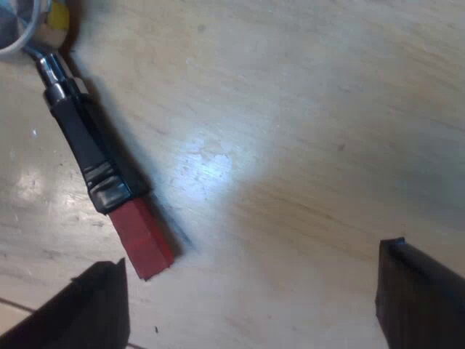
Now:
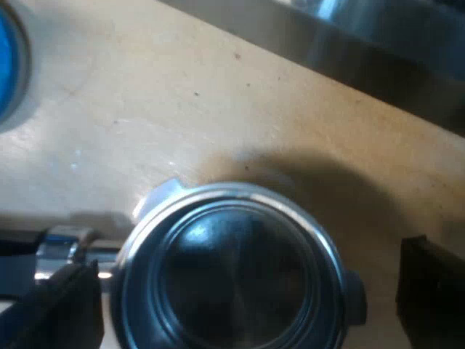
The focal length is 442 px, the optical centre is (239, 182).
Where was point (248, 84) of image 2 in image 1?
out of view
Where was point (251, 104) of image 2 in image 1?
out of view
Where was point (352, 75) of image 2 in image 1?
out of view
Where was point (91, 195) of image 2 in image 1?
out of view
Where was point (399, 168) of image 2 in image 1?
out of view
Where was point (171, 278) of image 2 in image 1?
out of view
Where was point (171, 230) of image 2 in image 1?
out of view
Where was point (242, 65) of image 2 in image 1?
out of view
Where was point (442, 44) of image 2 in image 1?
out of view
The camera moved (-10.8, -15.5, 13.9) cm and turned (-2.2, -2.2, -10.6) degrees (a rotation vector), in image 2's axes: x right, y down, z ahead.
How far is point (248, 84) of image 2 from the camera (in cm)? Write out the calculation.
Match in image 1: out of view, so can't triangulate
Depth by eye ≈ 14.6 cm
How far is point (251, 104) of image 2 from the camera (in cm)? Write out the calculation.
Match in image 1: out of view, so can't triangulate
Depth by eye ≈ 14.6 cm
